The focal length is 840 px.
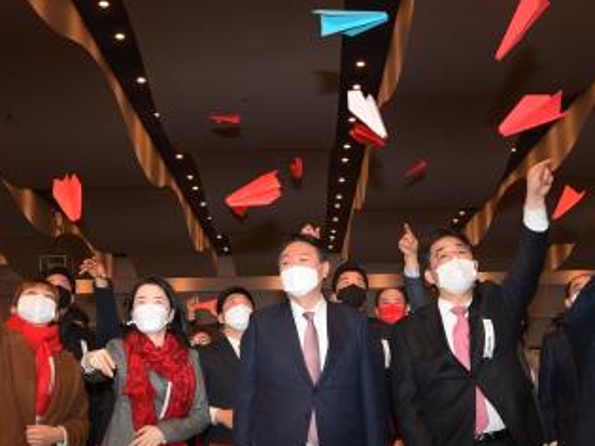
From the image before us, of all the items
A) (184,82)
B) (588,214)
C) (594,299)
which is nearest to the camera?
(594,299)

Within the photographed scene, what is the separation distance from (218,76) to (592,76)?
130 inches

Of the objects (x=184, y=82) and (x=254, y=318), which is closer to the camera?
(x=254, y=318)

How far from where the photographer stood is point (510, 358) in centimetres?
304

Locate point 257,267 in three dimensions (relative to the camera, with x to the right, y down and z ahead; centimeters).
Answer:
(-83, 94, 1747)

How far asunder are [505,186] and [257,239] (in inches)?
193

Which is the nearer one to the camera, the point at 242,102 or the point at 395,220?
the point at 242,102

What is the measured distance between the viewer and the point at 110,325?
3.82 metres

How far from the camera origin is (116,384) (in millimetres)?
3250

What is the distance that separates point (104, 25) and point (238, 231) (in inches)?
287

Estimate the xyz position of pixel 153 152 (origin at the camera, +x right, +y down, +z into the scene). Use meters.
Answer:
(-1.82, -0.88, 10.77)

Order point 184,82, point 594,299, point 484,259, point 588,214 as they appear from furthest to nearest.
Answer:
point 484,259, point 588,214, point 184,82, point 594,299

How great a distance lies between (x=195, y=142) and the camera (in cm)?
946

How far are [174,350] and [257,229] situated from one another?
11.1 metres

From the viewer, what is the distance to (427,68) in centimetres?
727

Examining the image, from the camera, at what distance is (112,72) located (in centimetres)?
845

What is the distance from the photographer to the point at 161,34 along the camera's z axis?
679cm

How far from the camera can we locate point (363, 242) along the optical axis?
1473 cm

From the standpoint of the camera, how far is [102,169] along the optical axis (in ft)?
33.2

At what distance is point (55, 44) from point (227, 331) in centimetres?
337

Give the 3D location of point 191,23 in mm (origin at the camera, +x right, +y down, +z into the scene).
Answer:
(-810, -1517, 6606)

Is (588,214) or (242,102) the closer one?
(242,102)

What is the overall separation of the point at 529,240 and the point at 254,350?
3.61ft
